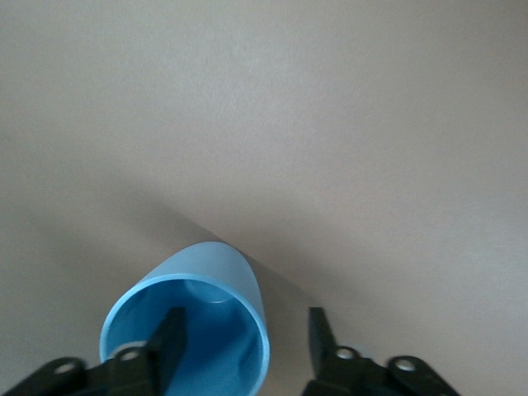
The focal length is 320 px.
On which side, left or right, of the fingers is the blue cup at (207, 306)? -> left
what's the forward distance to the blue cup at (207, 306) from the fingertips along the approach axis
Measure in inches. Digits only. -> 2.4
